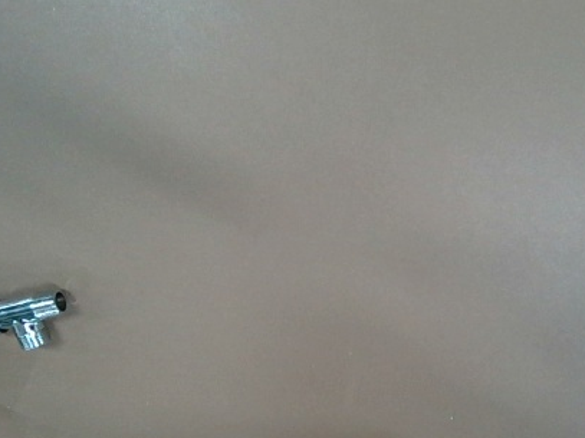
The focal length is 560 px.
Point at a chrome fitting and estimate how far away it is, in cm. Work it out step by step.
Pixel: (22, 315)
Opposite edges: (17, 298), (24, 349)
Apparent size = sqrt((24 - 17)**2 + (349 - 298)**2) = 51 px
Physical size ~ 3.8 cm
Depth = focal length * physical size / apparent size = 560 * 3.8 / 51 = 41.7 cm
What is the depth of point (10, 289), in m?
0.398
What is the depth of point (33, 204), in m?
0.384
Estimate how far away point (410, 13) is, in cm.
36.2
